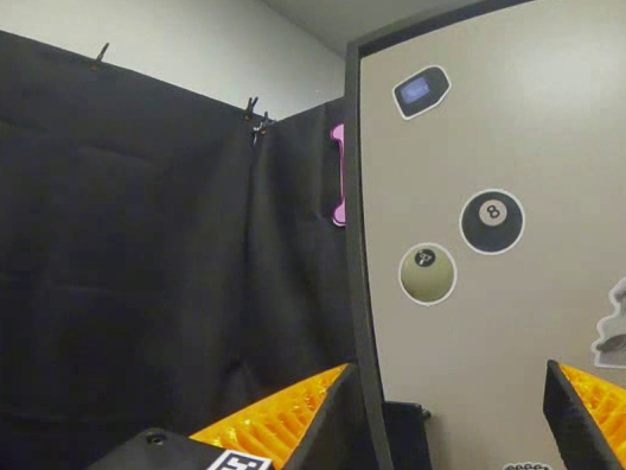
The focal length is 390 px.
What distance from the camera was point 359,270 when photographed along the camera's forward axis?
287 millimetres

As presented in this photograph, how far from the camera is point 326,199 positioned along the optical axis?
1119mm

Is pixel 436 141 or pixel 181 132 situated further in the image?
pixel 181 132

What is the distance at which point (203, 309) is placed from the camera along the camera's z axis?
3.782 feet

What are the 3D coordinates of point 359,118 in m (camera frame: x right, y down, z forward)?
(0.037, -0.115, 0.315)

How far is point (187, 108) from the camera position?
1437mm

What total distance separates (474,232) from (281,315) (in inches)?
34.86

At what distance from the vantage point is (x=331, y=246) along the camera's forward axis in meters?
1.062

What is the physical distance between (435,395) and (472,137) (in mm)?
210

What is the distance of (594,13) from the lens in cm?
17.7

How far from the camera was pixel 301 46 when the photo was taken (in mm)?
2632

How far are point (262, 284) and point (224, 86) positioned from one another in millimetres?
1545

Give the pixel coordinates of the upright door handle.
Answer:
[410, 463]

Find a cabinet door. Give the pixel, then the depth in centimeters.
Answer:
(615,252), 16.6 centimeters

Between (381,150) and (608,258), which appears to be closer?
(608,258)

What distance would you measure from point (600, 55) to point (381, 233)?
22.3 cm

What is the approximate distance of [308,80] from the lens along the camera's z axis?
275.5cm

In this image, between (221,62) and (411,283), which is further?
(221,62)

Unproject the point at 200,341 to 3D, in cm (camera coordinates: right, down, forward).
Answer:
(-37.6, 36.7, 112.2)
